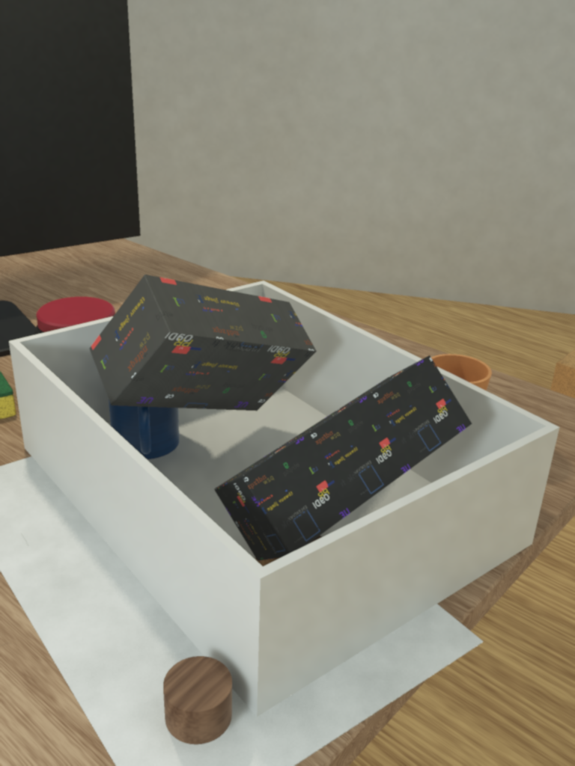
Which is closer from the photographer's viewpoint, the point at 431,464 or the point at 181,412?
the point at 431,464

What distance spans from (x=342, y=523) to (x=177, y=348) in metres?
0.22

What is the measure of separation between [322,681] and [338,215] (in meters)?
2.75

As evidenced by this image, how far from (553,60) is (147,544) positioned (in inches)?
105.97

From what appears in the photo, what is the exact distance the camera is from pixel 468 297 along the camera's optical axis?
317.4 cm

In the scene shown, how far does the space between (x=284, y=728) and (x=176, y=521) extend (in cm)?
15.2

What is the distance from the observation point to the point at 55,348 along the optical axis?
75.2cm

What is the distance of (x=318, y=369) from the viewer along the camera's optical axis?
844 mm

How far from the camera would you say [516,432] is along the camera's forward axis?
2.126 feet

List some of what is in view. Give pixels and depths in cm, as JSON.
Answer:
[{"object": "box", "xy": [198, 347], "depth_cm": 64.3}]

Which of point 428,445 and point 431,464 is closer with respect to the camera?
point 428,445

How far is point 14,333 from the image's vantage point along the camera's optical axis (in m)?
1.00

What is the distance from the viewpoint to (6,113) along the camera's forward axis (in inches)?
36.46

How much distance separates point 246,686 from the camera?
509mm

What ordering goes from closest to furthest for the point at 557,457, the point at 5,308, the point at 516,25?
the point at 557,457
the point at 5,308
the point at 516,25

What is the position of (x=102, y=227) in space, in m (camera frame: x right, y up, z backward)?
(-0.254, 0.214, -1.054)

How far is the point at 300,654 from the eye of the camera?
512 mm

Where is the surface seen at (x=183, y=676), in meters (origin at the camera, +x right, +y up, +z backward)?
(-0.068, -0.190, -0.498)
